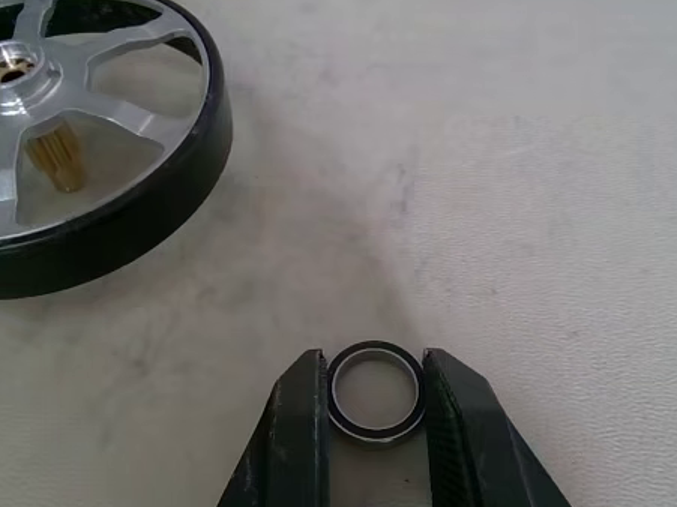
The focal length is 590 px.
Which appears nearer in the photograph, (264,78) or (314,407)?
(314,407)

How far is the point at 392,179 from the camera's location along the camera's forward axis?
0.14 meters

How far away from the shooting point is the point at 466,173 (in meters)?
0.14

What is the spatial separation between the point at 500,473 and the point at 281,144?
9.6cm

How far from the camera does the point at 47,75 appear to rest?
11.4cm

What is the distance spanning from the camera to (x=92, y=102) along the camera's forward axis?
113 mm

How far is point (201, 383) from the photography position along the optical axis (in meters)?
0.11

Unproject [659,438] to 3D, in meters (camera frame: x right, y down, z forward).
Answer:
(0.055, 0.032, 0.102)

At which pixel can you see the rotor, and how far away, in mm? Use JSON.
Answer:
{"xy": [20, 134], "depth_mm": 108}

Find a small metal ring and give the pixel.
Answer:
(376, 395)

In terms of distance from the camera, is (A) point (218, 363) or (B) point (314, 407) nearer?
(B) point (314, 407)

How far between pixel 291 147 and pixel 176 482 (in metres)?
0.08

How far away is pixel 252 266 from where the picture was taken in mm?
124

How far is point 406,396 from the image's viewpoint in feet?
0.35

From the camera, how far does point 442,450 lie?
8.2 cm

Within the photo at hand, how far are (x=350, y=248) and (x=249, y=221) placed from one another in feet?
0.08

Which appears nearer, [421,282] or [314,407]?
[314,407]

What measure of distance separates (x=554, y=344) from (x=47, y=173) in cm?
11.1

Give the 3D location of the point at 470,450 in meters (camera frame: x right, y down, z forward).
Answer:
(0.017, 0.025, 0.074)
